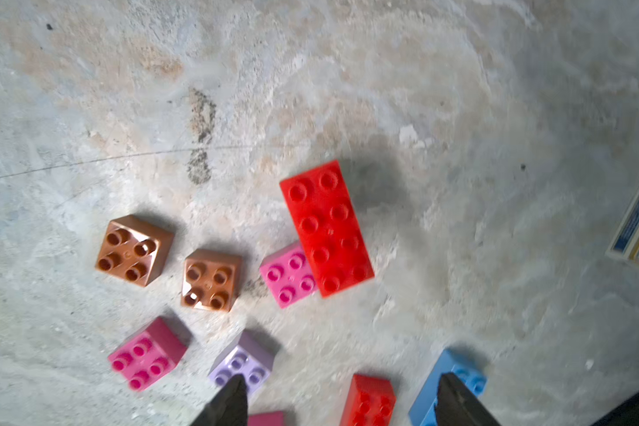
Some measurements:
Determine whether the pink brick at column 147, row 356 is positioned to the right of the gripper in the frame.
a) No b) Yes
Answer: a) No
Is the lilac square lego brick at column 246, row 360 leftward or rightward of the gripper?
a) left b) right
Answer: a) left
By how much, and which way, is the blue brick at column 452, row 362 off to the side of the gripper?
a) 8.7 cm to the left b) 8.7 cm to the right
Answer: b) 8.7 cm to the right
Estimate depth: the pink brick at column 147, row 356.
a) 34.5 cm b) 109.3 cm c) 19.4 cm d) 61.4 cm
Answer: c) 19.4 cm
